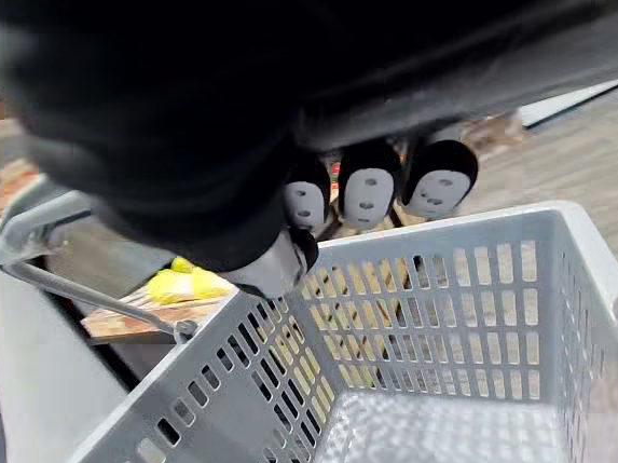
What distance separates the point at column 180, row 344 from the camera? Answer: 236 millimeters
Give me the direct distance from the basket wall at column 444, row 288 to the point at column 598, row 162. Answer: 1514 millimeters
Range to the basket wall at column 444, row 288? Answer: 269 millimeters
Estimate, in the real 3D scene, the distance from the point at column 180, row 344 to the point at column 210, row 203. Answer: 210 millimeters
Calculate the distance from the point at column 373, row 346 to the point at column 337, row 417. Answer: 91 millimeters
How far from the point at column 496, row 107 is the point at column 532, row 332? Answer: 275 millimeters
